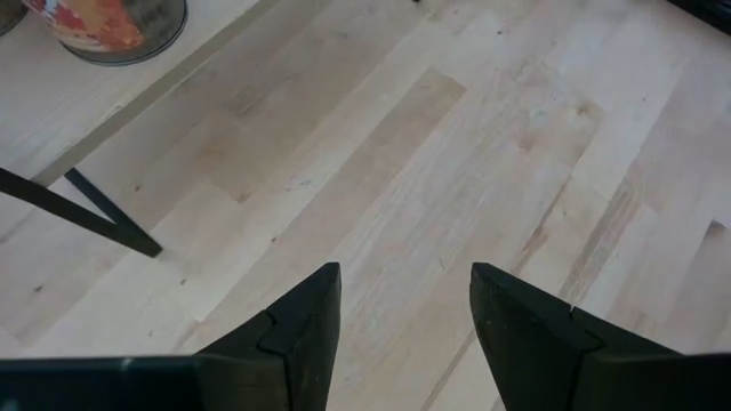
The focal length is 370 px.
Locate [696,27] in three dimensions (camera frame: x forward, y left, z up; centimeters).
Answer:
(45.8, -40.9, 22.7)

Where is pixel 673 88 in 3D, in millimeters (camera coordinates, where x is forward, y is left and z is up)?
(427, -356, 141)

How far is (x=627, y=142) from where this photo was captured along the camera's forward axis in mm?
399

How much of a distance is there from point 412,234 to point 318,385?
277 mm

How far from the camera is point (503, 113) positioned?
0.399 metres

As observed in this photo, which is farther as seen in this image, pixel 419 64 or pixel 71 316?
pixel 419 64

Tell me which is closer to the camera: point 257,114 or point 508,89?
point 257,114

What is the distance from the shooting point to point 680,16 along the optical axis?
1.518 feet

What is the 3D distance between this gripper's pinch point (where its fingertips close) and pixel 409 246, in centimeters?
23.8

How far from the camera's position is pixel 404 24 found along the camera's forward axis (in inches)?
16.87

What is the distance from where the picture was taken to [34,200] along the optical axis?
0.638 feet

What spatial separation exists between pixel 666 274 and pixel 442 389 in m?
0.247

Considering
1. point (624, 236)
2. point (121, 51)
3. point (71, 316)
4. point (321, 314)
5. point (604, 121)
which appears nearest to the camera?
point (321, 314)

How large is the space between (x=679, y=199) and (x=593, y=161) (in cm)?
9.5

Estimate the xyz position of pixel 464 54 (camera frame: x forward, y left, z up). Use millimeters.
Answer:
(421, -110, 177)

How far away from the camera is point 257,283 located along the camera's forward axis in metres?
0.325

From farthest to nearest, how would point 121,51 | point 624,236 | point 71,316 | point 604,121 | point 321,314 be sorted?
point 604,121 → point 624,236 → point 71,316 → point 121,51 → point 321,314

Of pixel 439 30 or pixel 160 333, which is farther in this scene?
pixel 439 30

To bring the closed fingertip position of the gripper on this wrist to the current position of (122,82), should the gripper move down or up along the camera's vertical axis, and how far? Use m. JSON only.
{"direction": "up", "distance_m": 0.092}

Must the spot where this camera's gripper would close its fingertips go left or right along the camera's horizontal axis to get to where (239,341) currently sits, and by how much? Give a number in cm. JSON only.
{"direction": "left", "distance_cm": 3.2}

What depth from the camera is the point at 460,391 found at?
30.9 centimetres

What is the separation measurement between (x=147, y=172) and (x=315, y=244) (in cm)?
17.5

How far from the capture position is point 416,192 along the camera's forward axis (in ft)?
1.191

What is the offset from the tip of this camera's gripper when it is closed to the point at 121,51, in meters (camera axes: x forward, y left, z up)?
(0.097, 0.149, 0.108)

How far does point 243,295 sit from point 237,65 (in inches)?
9.54

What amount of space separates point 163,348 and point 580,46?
541 mm

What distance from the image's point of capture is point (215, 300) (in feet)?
1.044
